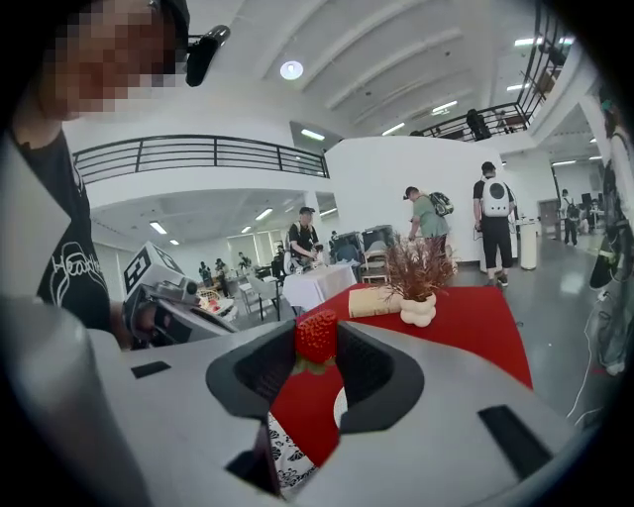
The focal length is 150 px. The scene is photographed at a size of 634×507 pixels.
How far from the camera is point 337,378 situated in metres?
0.26

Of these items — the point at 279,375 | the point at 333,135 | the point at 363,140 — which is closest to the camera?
the point at 279,375

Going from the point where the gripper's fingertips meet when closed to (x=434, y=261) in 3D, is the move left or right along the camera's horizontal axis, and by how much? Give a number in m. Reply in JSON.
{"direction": "right", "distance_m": 0.285}

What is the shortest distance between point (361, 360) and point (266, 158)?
3.98 m

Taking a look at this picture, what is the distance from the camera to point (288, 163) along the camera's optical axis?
139.01 inches

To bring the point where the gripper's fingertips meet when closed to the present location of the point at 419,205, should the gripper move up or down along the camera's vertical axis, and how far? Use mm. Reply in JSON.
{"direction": "up", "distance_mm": 746}

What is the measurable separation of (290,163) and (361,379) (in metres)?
4.26

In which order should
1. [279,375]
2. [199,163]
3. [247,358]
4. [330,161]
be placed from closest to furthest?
[247,358], [279,375], [199,163], [330,161]

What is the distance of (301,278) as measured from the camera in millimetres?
1722

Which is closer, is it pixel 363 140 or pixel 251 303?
pixel 251 303

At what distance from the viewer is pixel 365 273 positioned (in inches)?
92.33

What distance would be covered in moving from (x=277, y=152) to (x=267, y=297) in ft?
11.18

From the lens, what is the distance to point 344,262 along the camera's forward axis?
9.555 ft

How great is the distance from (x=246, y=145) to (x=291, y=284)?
3242mm

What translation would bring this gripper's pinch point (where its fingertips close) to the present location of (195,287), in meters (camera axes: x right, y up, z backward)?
(-0.167, -0.001, -0.070)

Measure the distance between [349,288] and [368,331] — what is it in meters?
0.74

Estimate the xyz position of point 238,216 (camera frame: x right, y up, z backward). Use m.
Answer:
(-2.447, 1.047, -4.286)

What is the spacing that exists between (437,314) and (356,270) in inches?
81.33

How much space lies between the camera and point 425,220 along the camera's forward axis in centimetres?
197.6

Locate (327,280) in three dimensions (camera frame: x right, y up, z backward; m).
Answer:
(0.113, -0.336, -1.614)

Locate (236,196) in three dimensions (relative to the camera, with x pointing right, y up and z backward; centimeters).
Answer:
(-177.4, 117.6, -296.1)

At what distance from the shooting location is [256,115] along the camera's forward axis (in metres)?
2.91

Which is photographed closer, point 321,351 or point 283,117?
point 321,351

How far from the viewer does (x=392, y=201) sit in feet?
9.60

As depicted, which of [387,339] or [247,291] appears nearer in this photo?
[387,339]

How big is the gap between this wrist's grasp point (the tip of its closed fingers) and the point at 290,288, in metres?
1.86

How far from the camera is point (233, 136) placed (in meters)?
2.60
